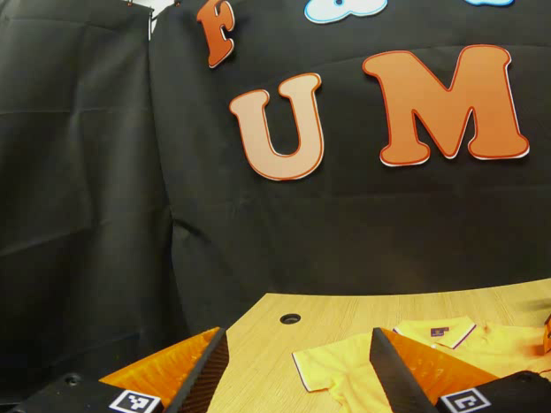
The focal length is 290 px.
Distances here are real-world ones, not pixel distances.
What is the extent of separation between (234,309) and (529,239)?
994 millimetres

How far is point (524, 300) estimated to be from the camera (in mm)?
463

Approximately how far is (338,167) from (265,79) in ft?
1.189

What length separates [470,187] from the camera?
0.576 meters

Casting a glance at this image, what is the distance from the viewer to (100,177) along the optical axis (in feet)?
2.511

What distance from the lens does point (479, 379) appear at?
0.069m

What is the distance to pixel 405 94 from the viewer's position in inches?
22.82

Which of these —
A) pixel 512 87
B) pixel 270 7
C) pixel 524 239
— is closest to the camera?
pixel 512 87

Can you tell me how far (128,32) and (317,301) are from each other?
133.8 centimetres

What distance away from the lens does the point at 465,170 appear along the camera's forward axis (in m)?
0.573

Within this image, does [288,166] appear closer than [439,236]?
No

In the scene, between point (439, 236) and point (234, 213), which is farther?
point (234, 213)

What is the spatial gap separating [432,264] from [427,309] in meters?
0.145

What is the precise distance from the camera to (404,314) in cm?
60.4

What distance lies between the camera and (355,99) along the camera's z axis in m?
0.645

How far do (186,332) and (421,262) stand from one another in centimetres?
84.9

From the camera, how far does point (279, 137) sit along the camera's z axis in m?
0.775

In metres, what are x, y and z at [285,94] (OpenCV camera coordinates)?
(0.022, -0.351, 0.724)

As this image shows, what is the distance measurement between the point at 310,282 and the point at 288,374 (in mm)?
404

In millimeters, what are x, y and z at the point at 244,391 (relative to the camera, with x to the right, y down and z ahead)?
(-68, 403, 435)

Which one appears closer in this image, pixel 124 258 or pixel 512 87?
pixel 512 87

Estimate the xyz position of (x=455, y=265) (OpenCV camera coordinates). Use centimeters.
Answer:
(48.4, 18.1, 63.6)

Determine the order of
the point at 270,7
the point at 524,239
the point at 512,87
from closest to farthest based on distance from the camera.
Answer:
1. the point at 512,87
2. the point at 524,239
3. the point at 270,7
